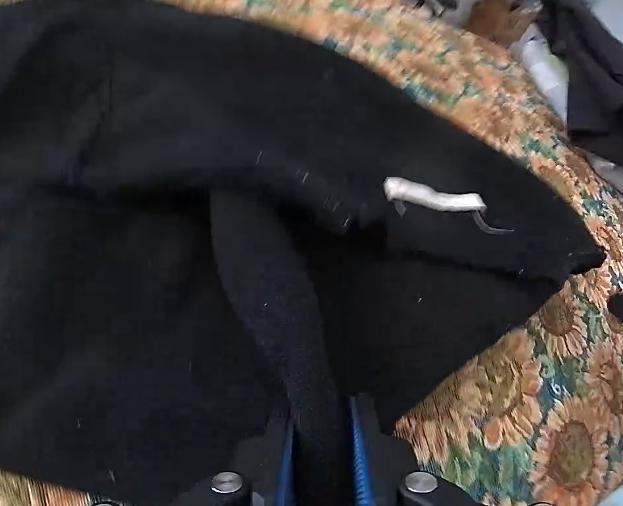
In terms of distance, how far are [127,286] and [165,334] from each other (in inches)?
0.93

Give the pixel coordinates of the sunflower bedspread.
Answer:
(558,377)

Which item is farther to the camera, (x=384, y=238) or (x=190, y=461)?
(x=384, y=238)

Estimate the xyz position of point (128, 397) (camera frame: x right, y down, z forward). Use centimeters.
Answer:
(-6.0, 4.6, 11.7)

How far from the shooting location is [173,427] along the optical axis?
0.383 ft

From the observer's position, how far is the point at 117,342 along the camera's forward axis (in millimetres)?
126

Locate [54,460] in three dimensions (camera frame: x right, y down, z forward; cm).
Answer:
(-8.5, 6.4, 10.0)

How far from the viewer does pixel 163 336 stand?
13.2cm

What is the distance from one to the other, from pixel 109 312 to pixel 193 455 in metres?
0.06

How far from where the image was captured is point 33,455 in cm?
9.8

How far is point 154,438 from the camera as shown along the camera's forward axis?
0.11 meters

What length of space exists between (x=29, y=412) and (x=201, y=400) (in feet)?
0.20

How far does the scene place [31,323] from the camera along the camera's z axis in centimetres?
11.6

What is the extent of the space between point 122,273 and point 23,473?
8.2cm

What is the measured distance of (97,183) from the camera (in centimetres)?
14.9

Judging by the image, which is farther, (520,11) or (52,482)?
(520,11)

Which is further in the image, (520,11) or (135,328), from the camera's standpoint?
(520,11)

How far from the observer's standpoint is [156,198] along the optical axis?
15.6 cm

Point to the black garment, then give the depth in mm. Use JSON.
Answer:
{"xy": [117, 180], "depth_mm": 150}
